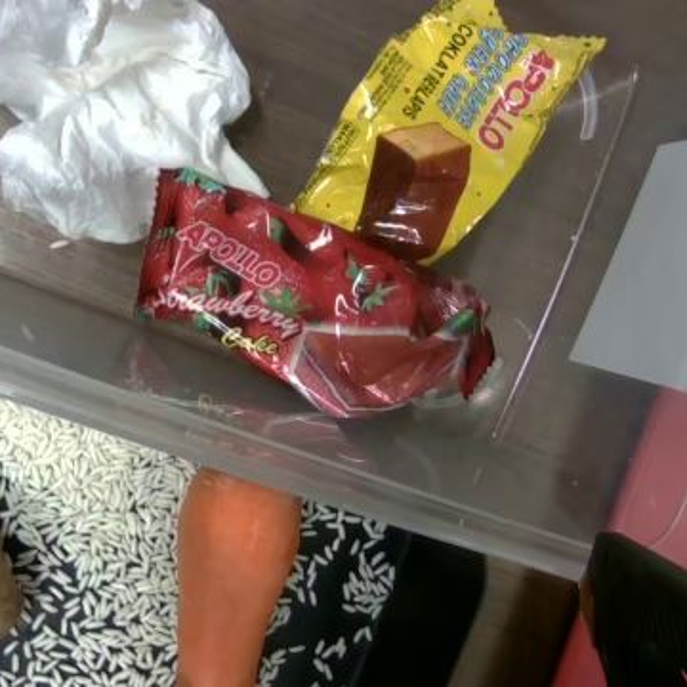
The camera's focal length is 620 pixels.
Is the yellow wrapper at (x=466, y=84) less than 0.1m from the gripper's fingertips? Reply YES or NO. NO
Is the red wrapper at (x=348, y=321) less than 0.04m from the gripper's fingertips? Reply YES or NO. NO
